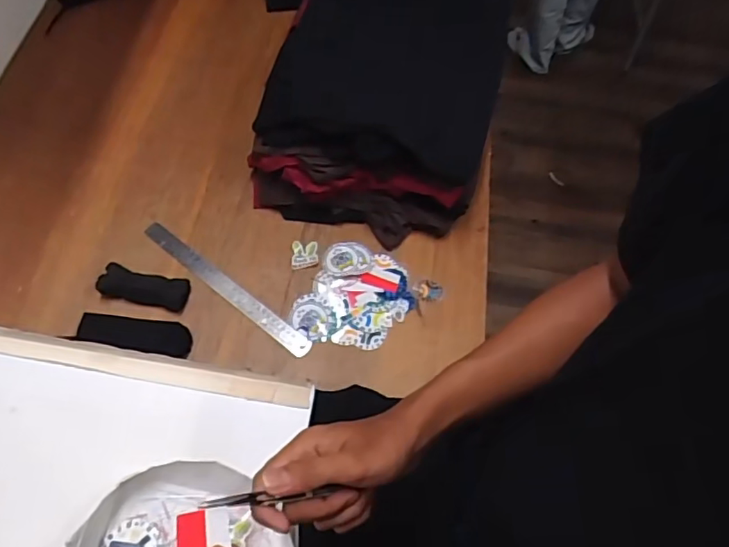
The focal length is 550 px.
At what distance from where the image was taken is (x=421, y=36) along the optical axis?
1.153m

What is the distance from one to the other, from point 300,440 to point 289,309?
0.415m

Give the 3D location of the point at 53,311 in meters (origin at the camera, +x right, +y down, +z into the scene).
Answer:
(-0.463, 0.056, 0.820)

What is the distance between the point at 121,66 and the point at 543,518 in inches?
39.66

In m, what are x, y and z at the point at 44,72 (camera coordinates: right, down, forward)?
(-0.591, -0.371, 1.020)

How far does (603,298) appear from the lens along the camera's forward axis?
1.553ft

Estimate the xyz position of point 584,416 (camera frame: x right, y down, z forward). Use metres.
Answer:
(0.246, 0.161, 0.619)

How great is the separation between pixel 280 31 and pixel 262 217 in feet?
1.493

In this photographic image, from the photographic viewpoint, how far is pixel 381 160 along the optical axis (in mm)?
816

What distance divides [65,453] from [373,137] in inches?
21.50

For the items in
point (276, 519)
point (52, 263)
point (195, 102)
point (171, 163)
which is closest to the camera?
point (276, 519)

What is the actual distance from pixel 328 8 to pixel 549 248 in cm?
111.8

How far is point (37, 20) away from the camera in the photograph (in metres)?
1.074

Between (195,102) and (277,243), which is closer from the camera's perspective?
(277,243)

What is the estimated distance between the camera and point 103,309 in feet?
2.677

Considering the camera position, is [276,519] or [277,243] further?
[277,243]

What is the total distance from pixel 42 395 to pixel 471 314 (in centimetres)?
57.6

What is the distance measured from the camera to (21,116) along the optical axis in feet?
3.191

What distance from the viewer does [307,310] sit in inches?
32.44

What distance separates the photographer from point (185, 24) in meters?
1.056

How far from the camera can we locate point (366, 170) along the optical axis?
0.827m

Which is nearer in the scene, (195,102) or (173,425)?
(173,425)

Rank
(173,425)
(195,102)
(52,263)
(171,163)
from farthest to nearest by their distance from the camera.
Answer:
(195,102), (171,163), (52,263), (173,425)
